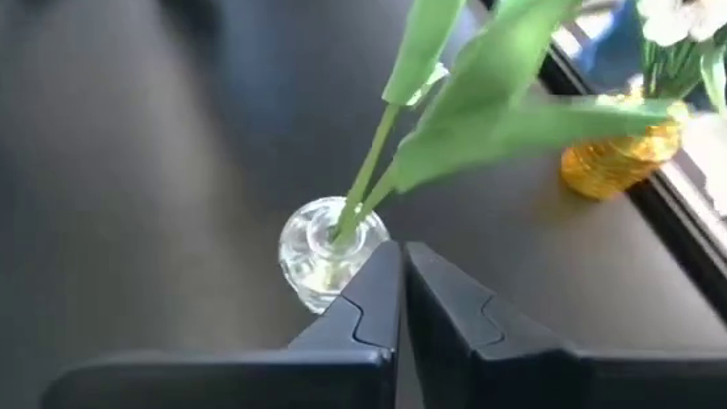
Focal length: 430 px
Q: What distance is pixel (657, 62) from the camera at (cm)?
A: Pixel (657, 62) sits about 28.6 centimeters away.
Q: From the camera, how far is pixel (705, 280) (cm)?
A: The camera is 36.7 centimeters from pixel (705, 280).
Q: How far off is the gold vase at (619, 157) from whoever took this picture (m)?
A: Approximately 0.340 meters.
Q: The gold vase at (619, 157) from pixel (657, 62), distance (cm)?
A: I'd say 8.0 centimeters.
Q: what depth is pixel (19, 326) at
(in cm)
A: That's 30.3 centimeters.
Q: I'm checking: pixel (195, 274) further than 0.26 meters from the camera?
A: yes
